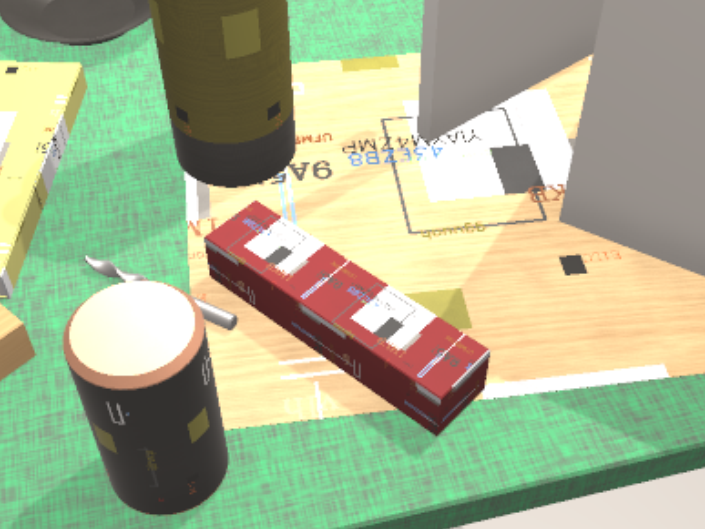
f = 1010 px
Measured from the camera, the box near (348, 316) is 58.4cm away.
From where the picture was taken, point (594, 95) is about 61.2cm away.
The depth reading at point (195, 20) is 62.0cm.
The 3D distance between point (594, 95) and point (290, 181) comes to 22.4cm.
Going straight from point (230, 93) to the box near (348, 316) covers 17.7cm.
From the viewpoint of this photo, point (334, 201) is 70.7cm away.
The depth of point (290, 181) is 72.1cm.
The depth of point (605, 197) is 65.7cm.
